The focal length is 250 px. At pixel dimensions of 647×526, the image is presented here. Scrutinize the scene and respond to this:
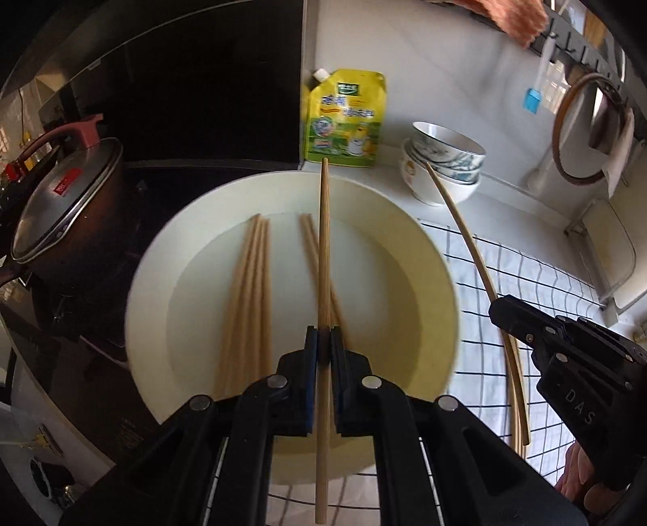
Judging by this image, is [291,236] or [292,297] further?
[291,236]

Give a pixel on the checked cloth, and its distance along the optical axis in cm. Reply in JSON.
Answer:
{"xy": [525, 283], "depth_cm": 29.5}

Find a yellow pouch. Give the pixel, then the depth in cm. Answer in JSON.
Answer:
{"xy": [343, 117], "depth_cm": 35.1}

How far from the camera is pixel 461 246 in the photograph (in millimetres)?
309

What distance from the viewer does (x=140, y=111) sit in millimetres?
300

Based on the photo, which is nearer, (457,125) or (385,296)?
(385,296)

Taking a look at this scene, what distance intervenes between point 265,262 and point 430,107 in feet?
1.185

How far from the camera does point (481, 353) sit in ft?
0.780

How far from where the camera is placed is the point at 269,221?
283 millimetres

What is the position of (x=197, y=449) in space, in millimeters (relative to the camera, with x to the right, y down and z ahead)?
(-35, 49, 48)

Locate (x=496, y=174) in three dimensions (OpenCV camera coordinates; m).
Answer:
(0.349, -0.194, 0.379)

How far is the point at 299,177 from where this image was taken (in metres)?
0.261

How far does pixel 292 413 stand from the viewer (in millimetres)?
70

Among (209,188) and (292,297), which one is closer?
(292,297)

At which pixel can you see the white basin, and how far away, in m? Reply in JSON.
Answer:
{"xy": [429, 283], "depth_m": 0.226}

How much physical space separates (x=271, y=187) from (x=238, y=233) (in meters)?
0.065

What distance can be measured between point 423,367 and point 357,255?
13.7cm

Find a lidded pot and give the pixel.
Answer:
[68, 202]

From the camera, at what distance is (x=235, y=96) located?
0.285 meters

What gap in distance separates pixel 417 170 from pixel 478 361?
260 mm

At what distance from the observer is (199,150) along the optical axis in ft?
1.231
